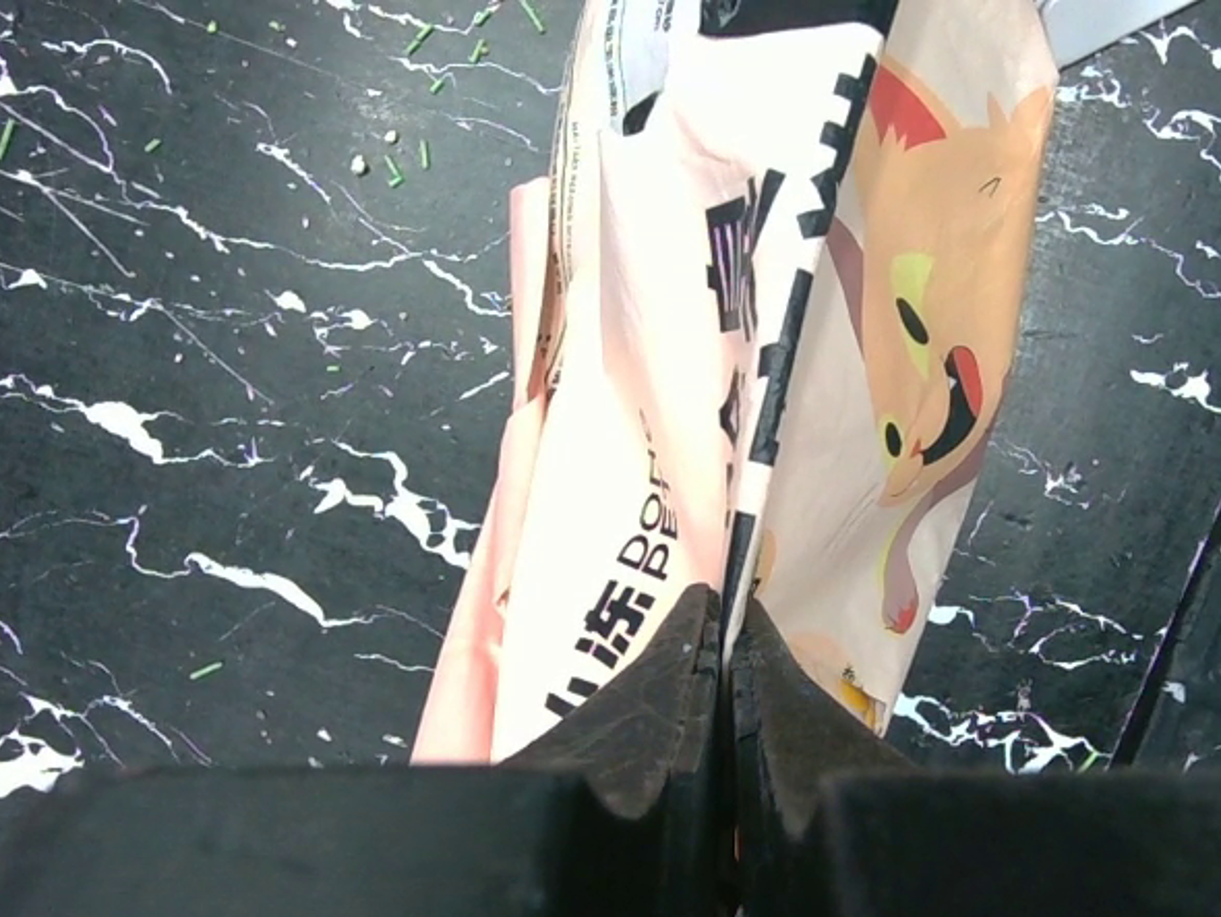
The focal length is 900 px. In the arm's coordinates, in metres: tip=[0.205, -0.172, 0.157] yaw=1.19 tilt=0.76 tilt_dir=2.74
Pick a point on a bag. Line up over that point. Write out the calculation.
Bag: pixel (770, 228)
Going straight down, the gripper lands at: (725, 509)
Offset right in the picture ≈ 0.006 m
Offset up in the picture ≈ 0.057 m
Picture right, in the arm's axes = (cos(yaw), sin(yaw)) = (cos(1.19), sin(1.19)) = (0.372, 0.928)
Picture up, in the arm's axes = (-sin(yaw), cos(yaw)) = (-0.928, 0.372)
Move = offset right × picture right + offset up × picture up = 0.006 × (0.372, 0.928) + 0.057 × (-0.928, 0.372) = (-0.051, 0.027) m
New position = tip + move = (0.205, -0.172) + (-0.051, 0.027) = (0.154, -0.145) m
Distance to move = √((-0.051)² + 0.027²) = 0.058 m
Already lined up (within 0.02 m)? 0.058 ≥ 0.02, so no
